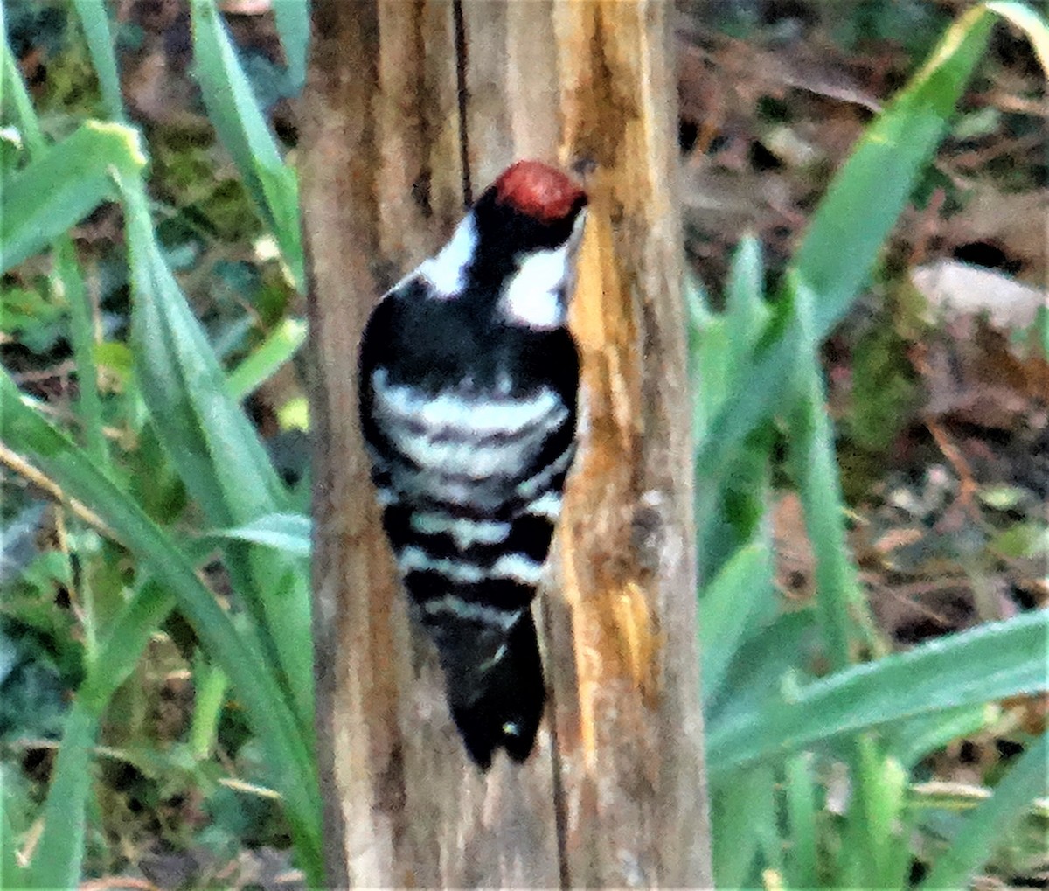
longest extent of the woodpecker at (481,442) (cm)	14
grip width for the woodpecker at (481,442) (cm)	5
